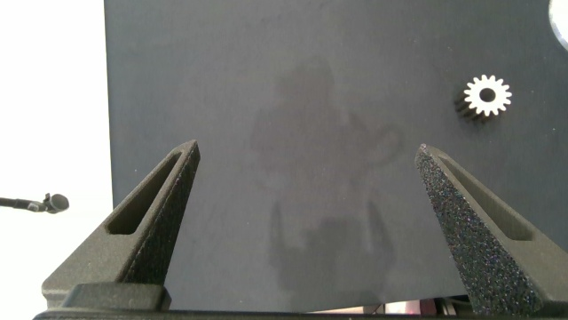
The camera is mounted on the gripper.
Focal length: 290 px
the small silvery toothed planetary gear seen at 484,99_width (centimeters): 3.9
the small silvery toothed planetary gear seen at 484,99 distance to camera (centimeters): 28.8
